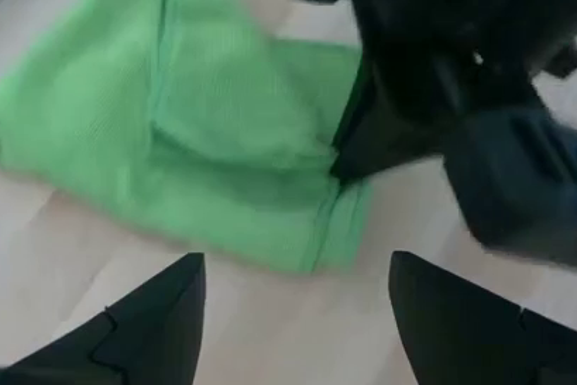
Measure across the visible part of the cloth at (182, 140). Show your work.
Physical size ~ 13.5 cm
Edges: (144, 228), (241, 7)
Size in pixels = sqrt((241 - 144)**2 + (228 - 7)**2) = 241 px
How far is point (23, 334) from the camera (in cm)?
22.2
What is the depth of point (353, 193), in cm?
23.0
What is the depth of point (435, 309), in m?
0.084
